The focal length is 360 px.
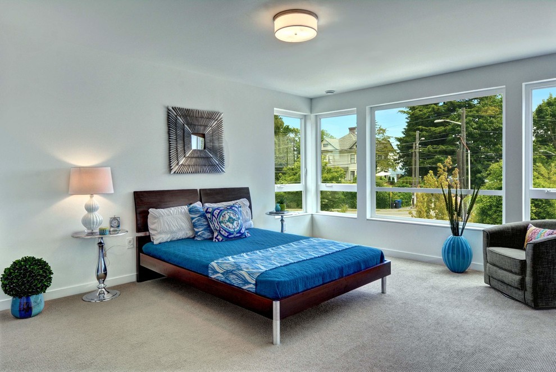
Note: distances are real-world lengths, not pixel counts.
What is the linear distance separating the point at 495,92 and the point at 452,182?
4.05ft

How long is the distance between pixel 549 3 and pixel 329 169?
3953 mm

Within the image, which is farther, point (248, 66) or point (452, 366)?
point (248, 66)

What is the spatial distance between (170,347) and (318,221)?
4.09 m

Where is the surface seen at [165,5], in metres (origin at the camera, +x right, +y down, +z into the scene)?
(-0.85, -1.37, 2.74)

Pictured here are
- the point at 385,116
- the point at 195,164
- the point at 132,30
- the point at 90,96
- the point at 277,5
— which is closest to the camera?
the point at 277,5

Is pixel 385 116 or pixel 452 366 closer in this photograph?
pixel 452 366

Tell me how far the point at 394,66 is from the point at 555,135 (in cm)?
196

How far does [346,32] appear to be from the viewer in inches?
130

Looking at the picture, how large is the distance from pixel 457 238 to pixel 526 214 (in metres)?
0.80

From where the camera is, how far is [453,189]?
193 inches

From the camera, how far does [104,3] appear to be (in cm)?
270

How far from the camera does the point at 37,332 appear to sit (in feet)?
9.39

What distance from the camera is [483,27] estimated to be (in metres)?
3.19

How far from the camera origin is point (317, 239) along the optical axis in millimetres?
4031

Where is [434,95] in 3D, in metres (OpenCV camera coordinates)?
(2.10, -1.21, 4.86)

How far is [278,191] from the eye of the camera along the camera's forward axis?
20.1ft

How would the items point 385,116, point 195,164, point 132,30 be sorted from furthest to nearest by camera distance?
point 385,116, point 195,164, point 132,30

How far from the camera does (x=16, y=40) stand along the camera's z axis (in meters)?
3.36

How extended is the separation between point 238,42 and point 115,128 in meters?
1.68

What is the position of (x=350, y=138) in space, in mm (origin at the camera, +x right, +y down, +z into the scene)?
(1220, -796, 6066)

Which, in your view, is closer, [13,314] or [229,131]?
[13,314]

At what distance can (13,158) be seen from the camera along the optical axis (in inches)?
133
